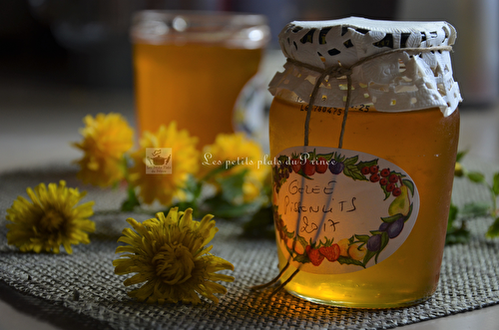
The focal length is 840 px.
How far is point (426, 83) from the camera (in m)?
0.302
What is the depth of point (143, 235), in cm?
32.2
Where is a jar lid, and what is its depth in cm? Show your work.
Location: (373, 71)
Endpoints: (283, 53), (451, 71)
Size in the image = sqrt((451 - 283)**2 + (71 - 53)**2) = 169 px
Physical size ~ 6.1 cm
Distance = focal length * physical size / size in the image = 840 * 6.1 / 169 = 30.3 cm
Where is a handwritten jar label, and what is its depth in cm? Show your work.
Location: (340, 208)
Endpoints: (273, 198), (415, 218)
Size in the image = sqrt((415 - 273)**2 + (218 - 198)**2) = 143 px
Physical size ~ 5.3 cm
Distance = focal length * physical size / size in the image = 840 * 5.3 / 143 = 31.1 cm
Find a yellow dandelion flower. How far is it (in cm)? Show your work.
Location: (172, 258)
Endpoints: (118, 246), (233, 277)
Size in the image = sqrt((233 - 118)**2 + (277 - 246)**2) = 119 px
Physical size ~ 4.5 cm
Distance = focal length * physical size / size in the image = 840 * 4.5 / 119 = 31.8 cm
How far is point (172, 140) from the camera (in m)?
0.410
